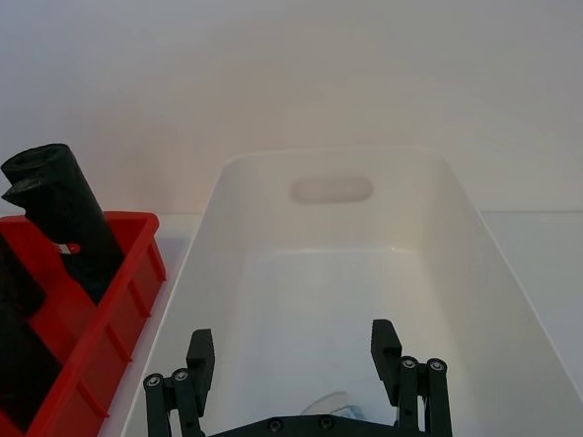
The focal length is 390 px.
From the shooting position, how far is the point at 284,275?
38.9cm

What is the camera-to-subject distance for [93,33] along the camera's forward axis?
0.36m

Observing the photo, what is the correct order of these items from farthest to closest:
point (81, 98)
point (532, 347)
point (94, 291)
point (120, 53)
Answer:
1. point (81, 98)
2. point (120, 53)
3. point (94, 291)
4. point (532, 347)

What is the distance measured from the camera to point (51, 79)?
39.7cm

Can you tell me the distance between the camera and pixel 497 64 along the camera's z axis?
35.4 centimetres

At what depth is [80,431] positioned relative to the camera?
25.9 cm

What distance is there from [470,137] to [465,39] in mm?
99

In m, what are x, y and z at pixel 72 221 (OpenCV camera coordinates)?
(-0.170, 0.002, 0.297)

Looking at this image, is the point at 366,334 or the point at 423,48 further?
the point at 423,48

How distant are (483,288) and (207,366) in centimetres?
18.8

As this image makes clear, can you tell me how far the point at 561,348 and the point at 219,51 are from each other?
1.286ft

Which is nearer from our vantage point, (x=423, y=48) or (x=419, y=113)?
(x=423, y=48)

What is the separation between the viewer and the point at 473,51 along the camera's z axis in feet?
1.15

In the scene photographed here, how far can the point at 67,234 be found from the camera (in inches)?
11.86

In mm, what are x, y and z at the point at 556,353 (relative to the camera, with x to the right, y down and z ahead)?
(120, 61, 178)

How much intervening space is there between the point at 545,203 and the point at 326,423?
437 millimetres

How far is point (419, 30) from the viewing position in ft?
1.12

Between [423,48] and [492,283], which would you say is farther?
[423,48]

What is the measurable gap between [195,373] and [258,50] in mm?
308

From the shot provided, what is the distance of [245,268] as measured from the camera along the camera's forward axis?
1.273 ft

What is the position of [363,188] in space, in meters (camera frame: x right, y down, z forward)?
(0.069, -0.029, 0.375)

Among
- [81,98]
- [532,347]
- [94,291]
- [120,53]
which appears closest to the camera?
[532,347]

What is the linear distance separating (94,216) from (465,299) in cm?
29.3
